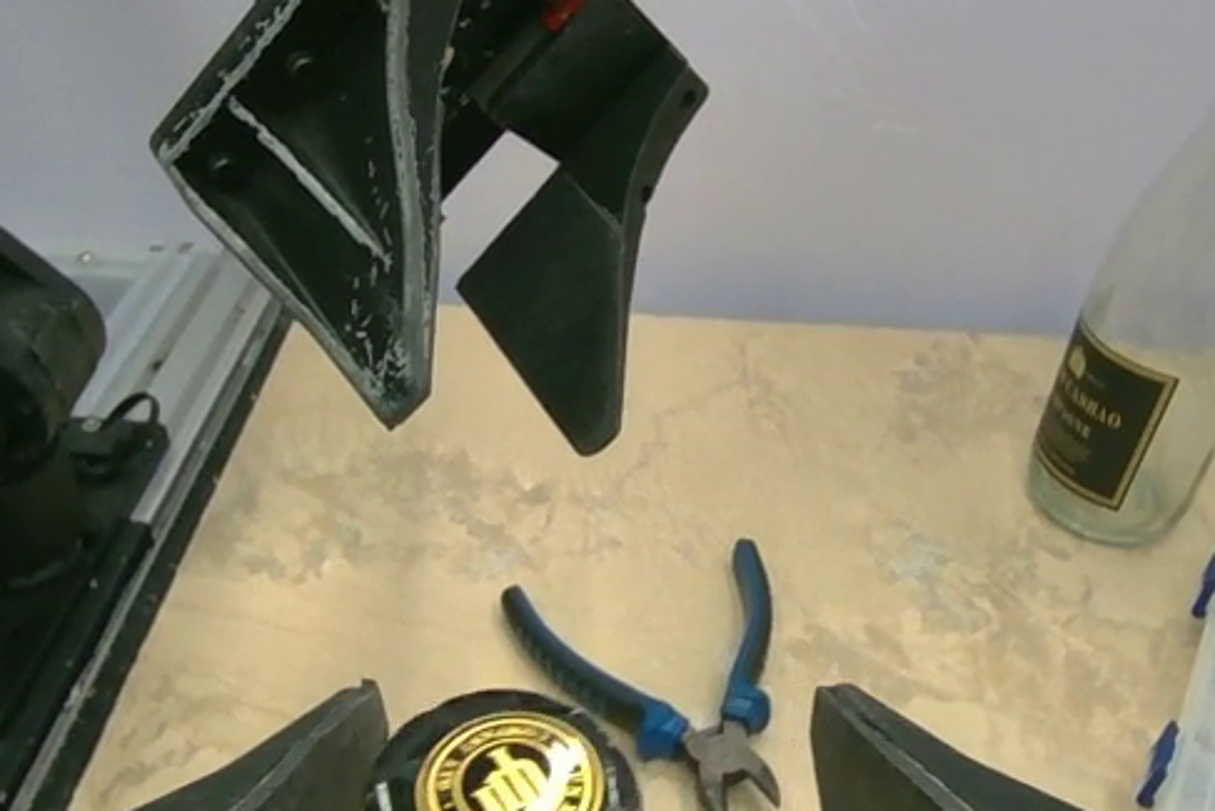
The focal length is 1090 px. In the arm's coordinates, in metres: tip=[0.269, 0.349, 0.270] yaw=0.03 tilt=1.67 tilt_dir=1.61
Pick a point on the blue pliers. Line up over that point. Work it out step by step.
Blue pliers: at (664, 737)
Going straight down, the gripper lands: below the picture
Error right in the picture ≈ 0.038 m
Error up in the picture ≈ 0.179 m
Picture right, in the arm's axes = (cos(yaw), sin(yaw)) = (cos(0.03), sin(0.03)) = (1.000, 0.030)
Picture up, in the arm's axes = (-sin(yaw), cos(yaw)) = (-0.030, 1.000)
Move = error right · picture right + error up · picture up = 0.038 · (1.000, 0.030) + 0.179 · (-0.030, 1.000) = (0.033, 0.180) m
Target = tip + move = (0.269, 0.349) + (0.033, 0.180) = (0.302, 0.529) m
Length of the move = √(0.033² + 0.180²) = 0.183 m
Lined up already (within 0.02 m)? 0.183 ≥ 0.02, so no
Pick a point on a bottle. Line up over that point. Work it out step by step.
Bottle: at (1193, 280)
Going straight down, the gripper lands: below the picture
Error right in the picture ≈ 0.264 m
Error up in the picture ≈ 0.320 m
Picture right, in the arm's axes = (cos(yaw), sin(yaw)) = (cos(0.03), sin(0.03)) = (1.000, 0.030)
Picture up, in the arm's axes = (-sin(yaw), cos(yaw)) = (-0.030, 1.000)
Move = error right · picture right + error up · picture up = 0.264 · (1.000, 0.030) + 0.320 · (-0.030, 1.000) = (0.254, 0.328) m
Target = tip + move = (0.269, 0.349) + (0.254, 0.328) = (0.523, 0.677) m
Length of the move = √(0.254² + 0.328²) = 0.415 m
Lined up already (within 0.02 m)? 0.415 ≥ 0.02, so no
